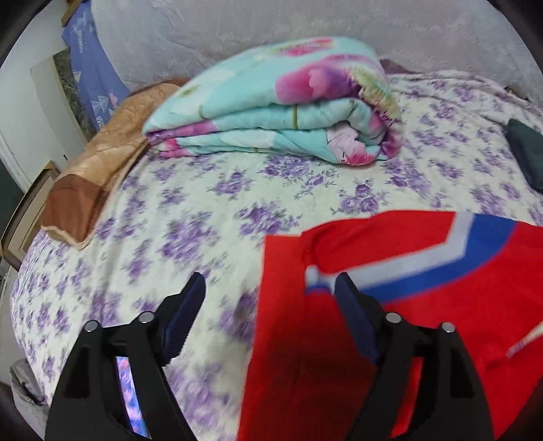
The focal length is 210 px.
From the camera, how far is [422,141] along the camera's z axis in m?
0.27

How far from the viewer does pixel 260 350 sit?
127 millimetres

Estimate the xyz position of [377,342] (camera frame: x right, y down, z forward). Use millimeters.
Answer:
(41, 45, 62)

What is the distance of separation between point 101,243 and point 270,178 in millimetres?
273

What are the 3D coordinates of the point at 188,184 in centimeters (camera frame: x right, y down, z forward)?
(-11.6, -5.5, 27.8)

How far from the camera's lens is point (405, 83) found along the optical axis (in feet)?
1.22

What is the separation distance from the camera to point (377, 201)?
198 millimetres

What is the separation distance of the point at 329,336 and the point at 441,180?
0.818 feet

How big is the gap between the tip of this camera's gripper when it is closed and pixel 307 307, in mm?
42

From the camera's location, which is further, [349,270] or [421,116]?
[421,116]

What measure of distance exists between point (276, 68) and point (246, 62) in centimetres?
12.8

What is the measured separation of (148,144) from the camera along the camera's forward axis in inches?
14.46

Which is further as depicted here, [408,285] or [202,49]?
[202,49]

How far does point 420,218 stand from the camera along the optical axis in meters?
0.16

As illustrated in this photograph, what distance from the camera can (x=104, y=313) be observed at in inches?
7.07

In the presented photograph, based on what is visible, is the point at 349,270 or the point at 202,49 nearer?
the point at 349,270

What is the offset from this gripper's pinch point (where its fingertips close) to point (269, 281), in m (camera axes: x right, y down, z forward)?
(0.000, 0.012, 0.031)

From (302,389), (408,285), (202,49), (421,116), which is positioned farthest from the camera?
(202,49)

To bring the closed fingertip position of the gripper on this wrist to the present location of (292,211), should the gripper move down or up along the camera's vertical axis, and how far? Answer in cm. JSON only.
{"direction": "up", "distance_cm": 4.7}

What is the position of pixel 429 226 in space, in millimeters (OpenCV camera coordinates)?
(154, 3, 158)

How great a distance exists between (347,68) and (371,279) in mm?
243

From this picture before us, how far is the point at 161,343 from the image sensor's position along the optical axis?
0.200ft

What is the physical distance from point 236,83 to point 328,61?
0.452 ft

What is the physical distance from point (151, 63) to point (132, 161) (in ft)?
1.58

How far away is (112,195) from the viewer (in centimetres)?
30.1

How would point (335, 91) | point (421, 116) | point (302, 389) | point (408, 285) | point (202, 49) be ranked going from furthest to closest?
point (202, 49), point (421, 116), point (335, 91), point (408, 285), point (302, 389)

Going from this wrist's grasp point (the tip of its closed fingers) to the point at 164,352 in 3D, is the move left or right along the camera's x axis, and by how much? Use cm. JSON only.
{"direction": "left", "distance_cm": 3.9}
